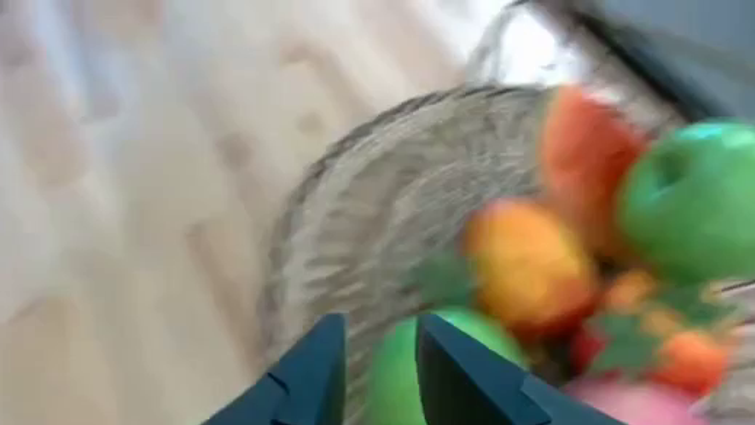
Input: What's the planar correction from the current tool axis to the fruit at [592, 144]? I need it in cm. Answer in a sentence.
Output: The alignment correction needed for the fruit at [592, 144] in the tool frame is 13.3 cm right and 2.3 cm up.
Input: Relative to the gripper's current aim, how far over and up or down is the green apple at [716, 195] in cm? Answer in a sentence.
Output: The planar move that aligns the end effector with the green apple at [716, 195] is 15.7 cm right and 0.9 cm up.
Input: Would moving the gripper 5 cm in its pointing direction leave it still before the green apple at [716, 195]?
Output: Yes
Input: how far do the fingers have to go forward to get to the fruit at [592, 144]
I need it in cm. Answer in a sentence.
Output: In the pointing direction, the distance still to close between the jaws and the fruit at [592, 144] is 18.7 cm.
